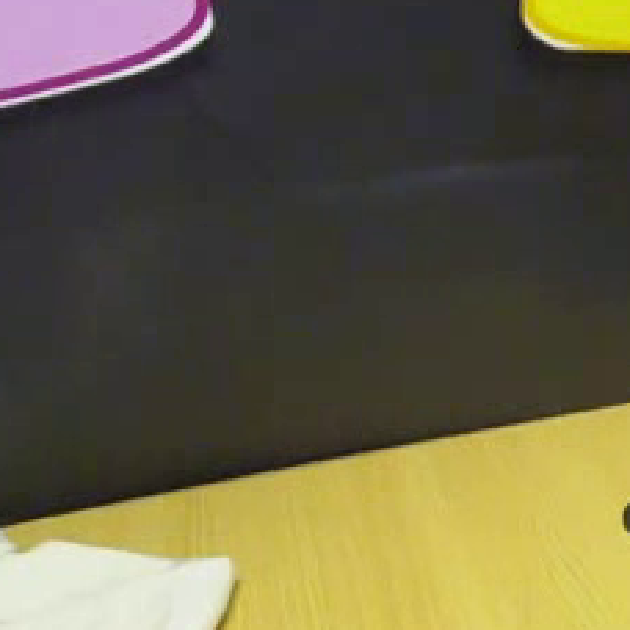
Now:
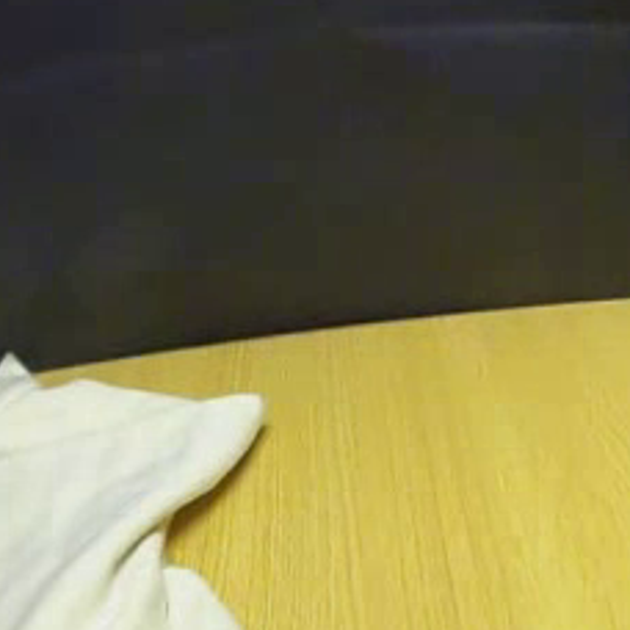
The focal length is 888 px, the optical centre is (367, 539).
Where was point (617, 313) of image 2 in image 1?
[562, 432]
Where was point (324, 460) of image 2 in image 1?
[296, 607]
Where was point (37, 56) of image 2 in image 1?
out of view
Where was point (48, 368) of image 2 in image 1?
[17, 524]
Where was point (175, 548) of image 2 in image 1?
out of view
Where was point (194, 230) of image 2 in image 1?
[148, 384]
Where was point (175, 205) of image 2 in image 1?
[127, 363]
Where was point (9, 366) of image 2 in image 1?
out of view
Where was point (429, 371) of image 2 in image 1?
[385, 507]
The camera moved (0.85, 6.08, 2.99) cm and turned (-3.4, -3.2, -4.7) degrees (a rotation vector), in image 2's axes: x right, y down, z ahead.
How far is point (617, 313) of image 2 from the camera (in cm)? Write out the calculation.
In image 1: (562, 432)
Lens distortion: too large to triangulate
Depth by eye ≈ 55.2 cm
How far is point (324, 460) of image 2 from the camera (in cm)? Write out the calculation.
In image 1: (296, 607)
Lens distortion: too large to triangulate
Depth by eye ≈ 46.4 cm
